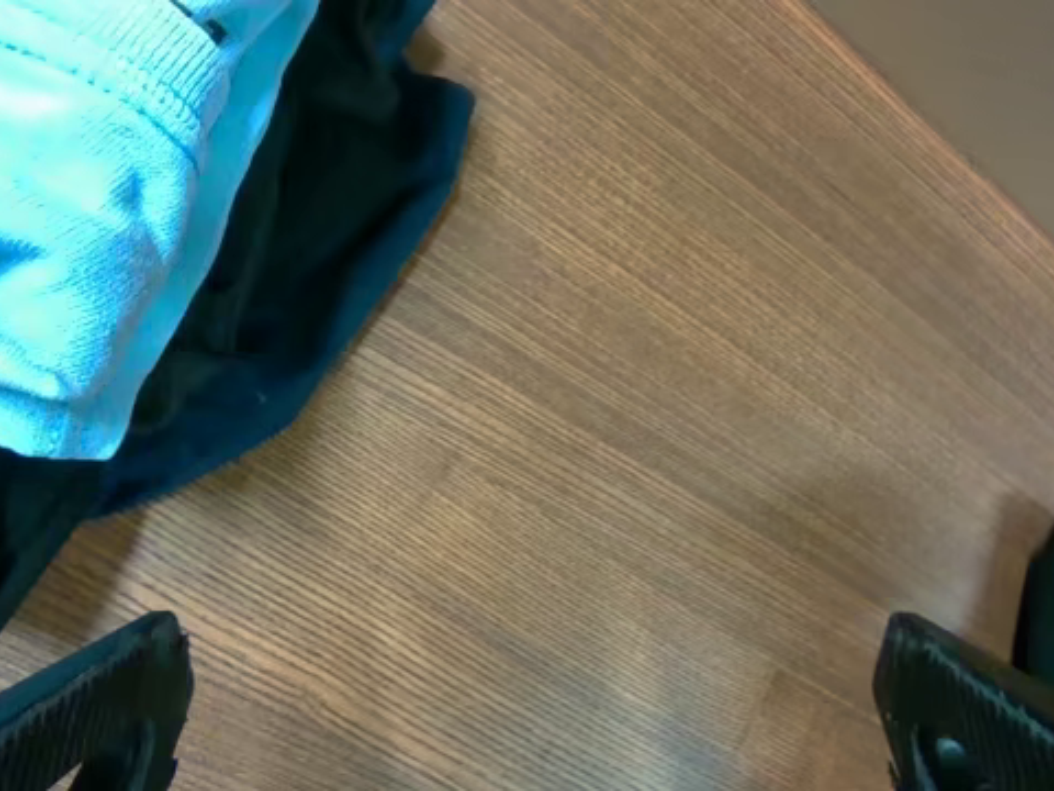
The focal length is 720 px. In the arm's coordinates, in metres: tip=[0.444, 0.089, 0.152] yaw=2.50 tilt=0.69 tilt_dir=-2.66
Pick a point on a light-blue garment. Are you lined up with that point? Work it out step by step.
Light-blue garment: pixel (14, 220)
Where the gripper would land if lowered straight down: (375, 559)
Offset right in the image ≈ -0.074 m
Offset up in the image ≈ 0.061 m
Image right, in the arm's axes = (cos(yaw), sin(yaw)) = (cos(2.50), sin(2.50)) = (-0.801, 0.598)
Image up, in the arm's axes = (-sin(yaw), cos(yaw)) = (-0.598, -0.801)
Move = offset right × image right + offset up × image up = -0.074 × (-0.801, 0.598) + 0.061 × (-0.598, -0.801) = (0.023, -0.093) m
Goal = tip + move = (0.444, 0.089) + (0.023, -0.093) = (0.467, -0.004) m
Length of the move = √(0.023² + (-0.093)²) = 0.096 m
Lined up (within 0.02 m)? 0.096 ≥ 0.02, so no
